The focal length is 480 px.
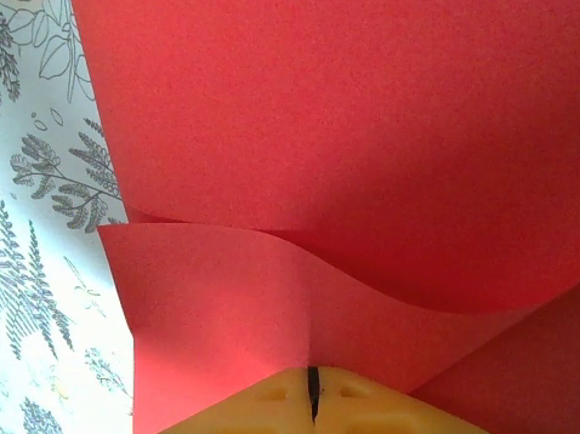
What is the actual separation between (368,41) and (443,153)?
0.060 feet

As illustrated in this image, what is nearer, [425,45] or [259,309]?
[425,45]

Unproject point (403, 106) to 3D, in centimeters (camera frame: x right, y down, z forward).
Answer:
(1.5, -1.5, 6.4)

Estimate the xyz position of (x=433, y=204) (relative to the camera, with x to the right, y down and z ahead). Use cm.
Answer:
(2.0, -0.2, 6.6)

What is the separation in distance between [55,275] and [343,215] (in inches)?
4.72

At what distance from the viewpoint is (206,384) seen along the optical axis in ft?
0.383

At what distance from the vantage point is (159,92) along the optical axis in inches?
3.61

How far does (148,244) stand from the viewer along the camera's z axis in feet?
0.362

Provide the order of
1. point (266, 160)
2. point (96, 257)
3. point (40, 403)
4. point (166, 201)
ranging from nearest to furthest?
point (266, 160) → point (166, 201) → point (96, 257) → point (40, 403)

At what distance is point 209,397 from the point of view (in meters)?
0.119

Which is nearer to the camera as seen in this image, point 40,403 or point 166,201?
point 166,201

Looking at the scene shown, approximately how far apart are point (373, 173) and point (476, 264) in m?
0.020

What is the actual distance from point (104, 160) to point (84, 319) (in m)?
0.065

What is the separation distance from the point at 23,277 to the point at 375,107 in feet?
0.519

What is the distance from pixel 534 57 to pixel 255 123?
0.144 feet

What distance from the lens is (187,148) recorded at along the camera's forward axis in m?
0.093

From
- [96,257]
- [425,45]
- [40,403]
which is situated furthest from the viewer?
[40,403]

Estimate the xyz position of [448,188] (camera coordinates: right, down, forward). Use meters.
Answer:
(0.022, -0.004, 0.064)

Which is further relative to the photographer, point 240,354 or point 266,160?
point 240,354

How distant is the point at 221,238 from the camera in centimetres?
9.5

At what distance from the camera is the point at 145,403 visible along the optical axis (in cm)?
14.0

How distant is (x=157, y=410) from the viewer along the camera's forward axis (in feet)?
0.448

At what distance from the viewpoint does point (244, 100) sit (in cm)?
8.0
